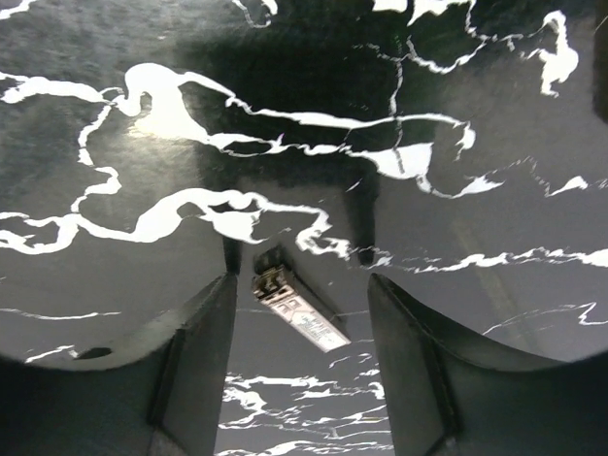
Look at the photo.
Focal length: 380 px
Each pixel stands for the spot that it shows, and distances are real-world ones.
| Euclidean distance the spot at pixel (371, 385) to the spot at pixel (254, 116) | 17 centimeters |
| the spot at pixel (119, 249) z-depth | 14 centimeters |
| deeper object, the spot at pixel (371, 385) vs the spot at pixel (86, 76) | the spot at pixel (371, 385) |
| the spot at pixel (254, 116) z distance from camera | 11 centimeters |
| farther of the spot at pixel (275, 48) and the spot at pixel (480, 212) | the spot at pixel (480, 212) |
